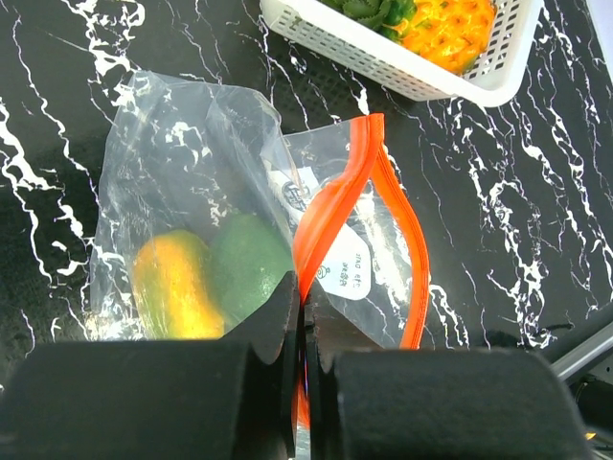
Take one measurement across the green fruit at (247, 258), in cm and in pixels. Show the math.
Actual size ≈ 7.5 cm
Opposite edges: (216, 290), (275, 231)
Size in pixels = sqrt((275 - 216)^2 + (290 - 231)^2) = 83 px
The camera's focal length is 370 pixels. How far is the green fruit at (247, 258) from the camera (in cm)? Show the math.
Depth = focal length * actual size / size in pixels = 370 * 7.5 / 83 = 33.4 cm
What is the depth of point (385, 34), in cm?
33.1
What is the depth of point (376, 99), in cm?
40.4
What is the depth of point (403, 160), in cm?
41.2
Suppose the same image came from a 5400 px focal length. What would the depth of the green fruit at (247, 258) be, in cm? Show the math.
Depth = focal length * actual size / size in pixels = 5400 * 7.5 / 83 = 488.0 cm
